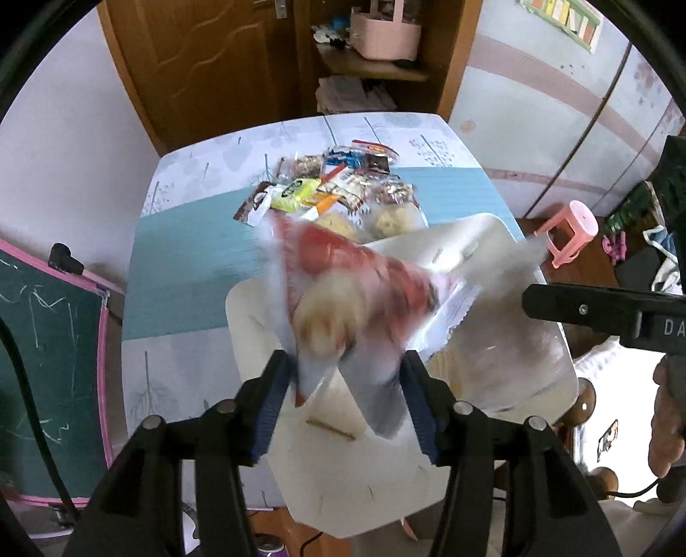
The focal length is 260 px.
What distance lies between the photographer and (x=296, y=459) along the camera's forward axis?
23.3cm

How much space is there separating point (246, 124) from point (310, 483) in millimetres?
1496

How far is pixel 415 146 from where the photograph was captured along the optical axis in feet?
1.45

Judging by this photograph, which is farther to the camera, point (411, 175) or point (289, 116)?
point (289, 116)

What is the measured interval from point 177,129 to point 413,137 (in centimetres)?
129.5

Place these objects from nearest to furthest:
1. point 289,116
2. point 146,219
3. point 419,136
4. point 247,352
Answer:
point 247,352 < point 146,219 < point 419,136 < point 289,116

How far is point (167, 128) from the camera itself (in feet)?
3.23

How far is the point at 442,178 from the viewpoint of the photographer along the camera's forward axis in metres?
0.41

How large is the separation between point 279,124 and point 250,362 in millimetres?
490

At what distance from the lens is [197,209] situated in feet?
1.23

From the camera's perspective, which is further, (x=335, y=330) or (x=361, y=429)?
(x=361, y=429)

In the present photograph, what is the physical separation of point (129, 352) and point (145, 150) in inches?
51.12

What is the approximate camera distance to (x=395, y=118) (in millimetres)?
486

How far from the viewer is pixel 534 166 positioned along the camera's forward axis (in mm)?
839

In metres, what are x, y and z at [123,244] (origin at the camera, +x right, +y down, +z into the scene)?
(-0.974, -0.204, 0.867)

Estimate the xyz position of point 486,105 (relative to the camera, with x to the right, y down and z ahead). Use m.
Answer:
(0.455, -0.581, 0.583)

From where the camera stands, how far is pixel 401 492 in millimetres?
194
